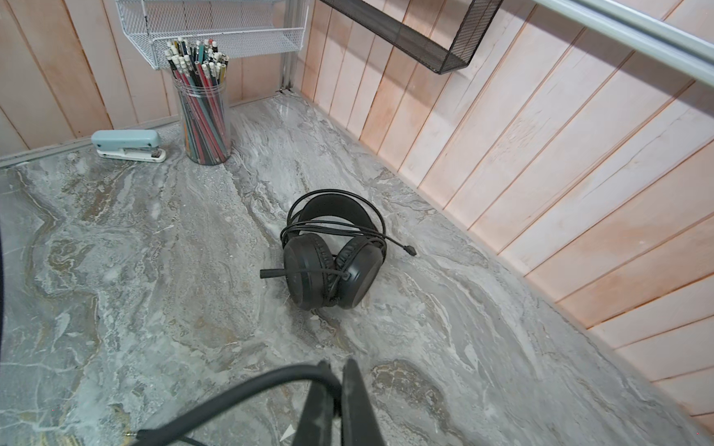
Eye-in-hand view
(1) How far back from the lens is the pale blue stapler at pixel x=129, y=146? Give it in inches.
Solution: 17.6
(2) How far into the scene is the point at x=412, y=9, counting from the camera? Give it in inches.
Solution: 21.4
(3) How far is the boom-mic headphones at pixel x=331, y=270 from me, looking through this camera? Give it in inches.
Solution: 13.8
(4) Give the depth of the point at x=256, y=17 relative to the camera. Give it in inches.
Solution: 24.7
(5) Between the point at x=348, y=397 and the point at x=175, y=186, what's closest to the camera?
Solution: point at x=348, y=397
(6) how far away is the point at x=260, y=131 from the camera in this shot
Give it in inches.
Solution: 24.4
